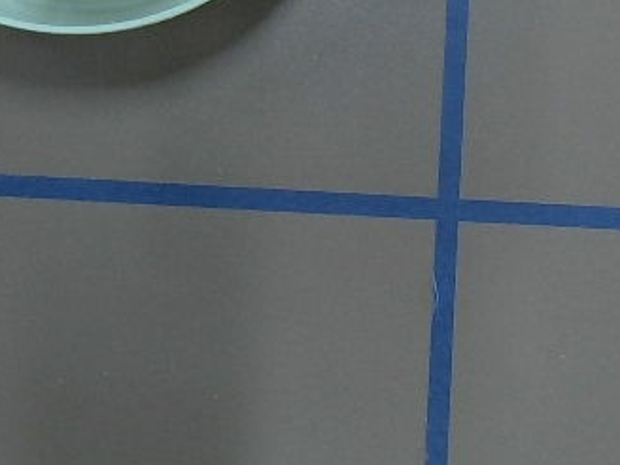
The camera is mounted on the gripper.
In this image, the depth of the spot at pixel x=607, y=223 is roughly 403 mm.
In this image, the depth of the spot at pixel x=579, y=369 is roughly 396 mm.
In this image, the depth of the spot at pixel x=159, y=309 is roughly 397 mm.
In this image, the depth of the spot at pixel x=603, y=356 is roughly 396 mm.
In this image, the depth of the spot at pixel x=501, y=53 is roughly 412 mm.
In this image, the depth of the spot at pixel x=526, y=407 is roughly 393 mm.
